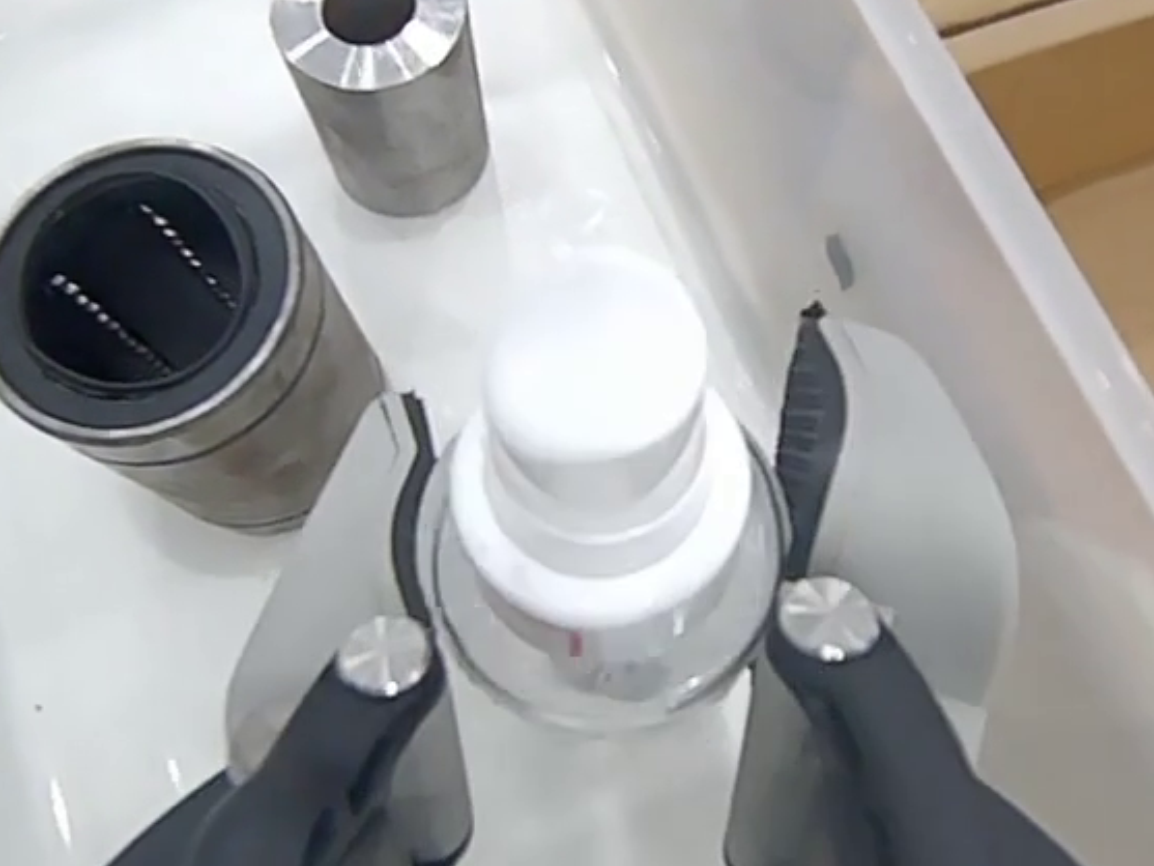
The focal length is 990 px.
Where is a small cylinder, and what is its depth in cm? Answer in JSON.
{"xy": [365, 11], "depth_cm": 19.2}
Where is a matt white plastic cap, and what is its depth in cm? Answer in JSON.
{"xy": [577, 429], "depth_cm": 8.0}
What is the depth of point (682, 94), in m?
0.222
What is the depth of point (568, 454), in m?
0.080
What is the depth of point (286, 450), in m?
0.172
